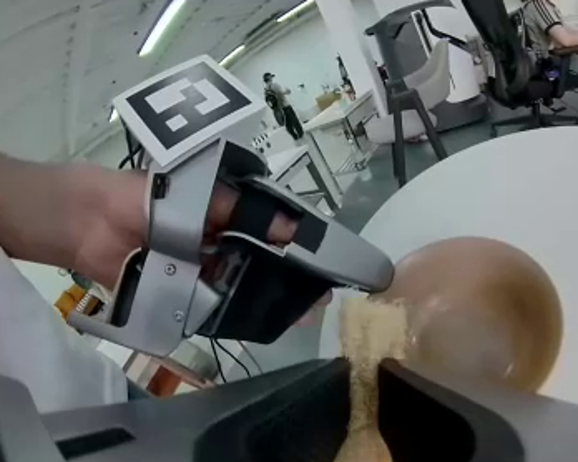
Check which of the surface at 367,49 and the surface at 455,168 is farther from the camera.
Answer:
surface at 367,49
Would the surface at 552,220 be farther from the viewpoint than the surface at 422,60? (yes/no)
Answer:
no
What depth would a depth sensor at the camera report for the surface at 371,98 (m)?
Answer:
2.18
Of the surface at 455,125 and the surface at 336,110, which sits deeper in the scene?
Answer:
surface at 336,110
